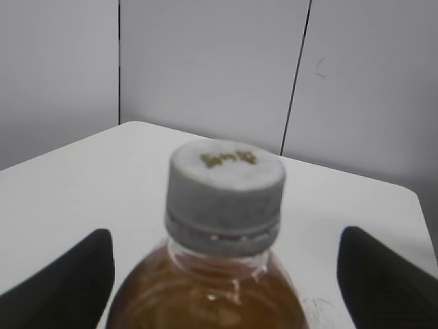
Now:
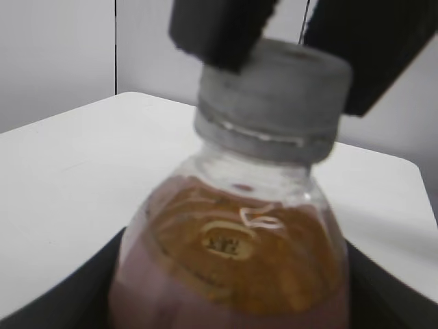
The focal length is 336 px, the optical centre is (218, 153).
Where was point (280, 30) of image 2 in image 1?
[277, 62]
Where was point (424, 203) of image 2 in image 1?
[421, 232]
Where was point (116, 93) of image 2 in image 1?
[119, 122]
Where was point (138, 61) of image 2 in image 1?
[140, 91]
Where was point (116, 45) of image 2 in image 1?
[118, 76]
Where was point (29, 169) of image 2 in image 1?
[32, 203]
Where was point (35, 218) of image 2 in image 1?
[37, 254]
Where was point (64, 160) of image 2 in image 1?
[66, 193]
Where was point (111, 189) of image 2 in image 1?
[112, 222]
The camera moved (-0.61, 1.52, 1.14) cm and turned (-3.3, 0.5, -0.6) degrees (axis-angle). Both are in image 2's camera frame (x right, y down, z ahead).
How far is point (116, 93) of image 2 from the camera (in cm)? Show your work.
Match in image 1: (119, 122)
Lens distortion: small
With the camera's turn undone = (119, 122) rotated by (3.3, -0.5, 0.6) degrees = (116, 101)
Shift in y = 101 − 93 = 8 px, too small to triangulate
Depth ≈ 73.8 cm
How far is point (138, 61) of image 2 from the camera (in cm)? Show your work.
Match in image 1: (140, 91)
Lens distortion: small
With the camera's turn undone = (140, 91) rotated by (3.3, -0.5, 0.6) degrees = (137, 70)
Shift in y = 70 − 61 = 9 px, too small to triangulate
Depth ≈ 69.0 cm
